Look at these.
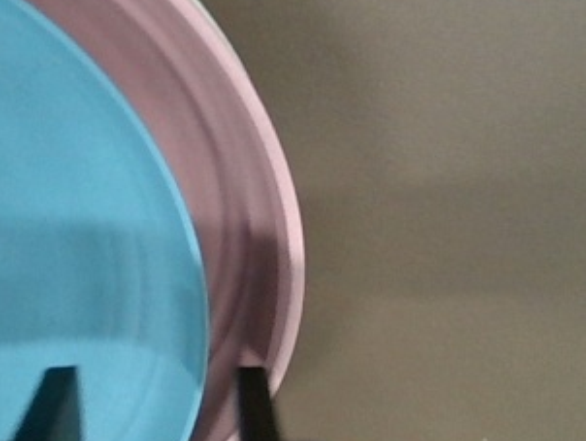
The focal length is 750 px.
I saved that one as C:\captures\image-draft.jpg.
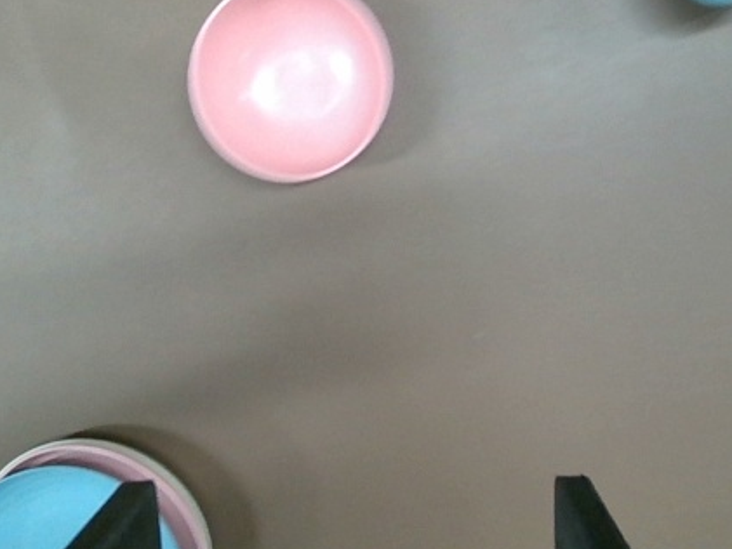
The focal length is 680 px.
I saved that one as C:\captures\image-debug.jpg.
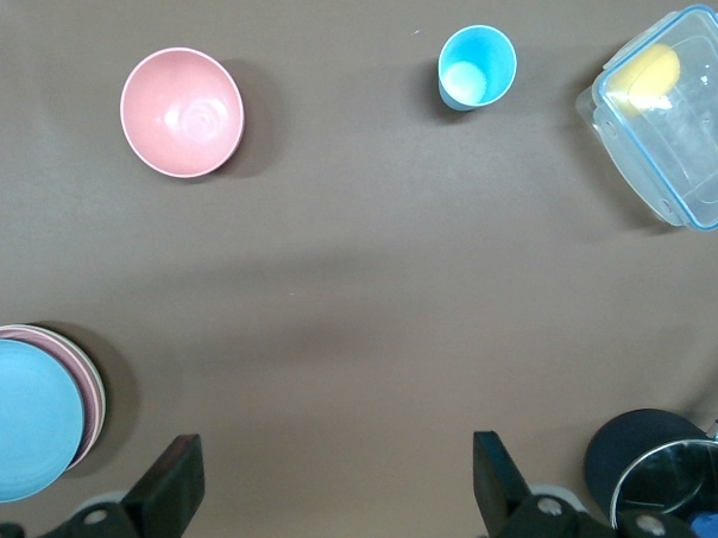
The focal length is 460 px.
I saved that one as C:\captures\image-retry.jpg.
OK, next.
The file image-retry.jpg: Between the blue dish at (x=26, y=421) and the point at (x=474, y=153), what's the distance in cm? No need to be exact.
I get 65 cm.
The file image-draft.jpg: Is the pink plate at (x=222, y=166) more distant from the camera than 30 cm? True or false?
false
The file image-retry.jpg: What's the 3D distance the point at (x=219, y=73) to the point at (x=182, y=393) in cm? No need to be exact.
Looks like 40 cm.
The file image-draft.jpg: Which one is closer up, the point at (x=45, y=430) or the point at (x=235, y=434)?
Closer: the point at (x=45, y=430)
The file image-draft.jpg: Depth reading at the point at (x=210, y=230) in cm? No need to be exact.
Around 18 cm.
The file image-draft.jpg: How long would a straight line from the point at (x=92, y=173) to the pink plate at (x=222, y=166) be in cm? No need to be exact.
Roughly 3 cm.
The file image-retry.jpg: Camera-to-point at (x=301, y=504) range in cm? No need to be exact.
Close to 61 cm.
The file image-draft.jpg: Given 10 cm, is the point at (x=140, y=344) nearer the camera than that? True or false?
false
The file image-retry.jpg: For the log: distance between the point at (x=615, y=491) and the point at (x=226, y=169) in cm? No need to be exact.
~58 cm
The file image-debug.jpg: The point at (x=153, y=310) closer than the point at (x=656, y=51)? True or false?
false
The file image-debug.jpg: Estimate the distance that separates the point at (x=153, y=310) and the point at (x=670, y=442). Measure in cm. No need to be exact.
Estimated: 42 cm.
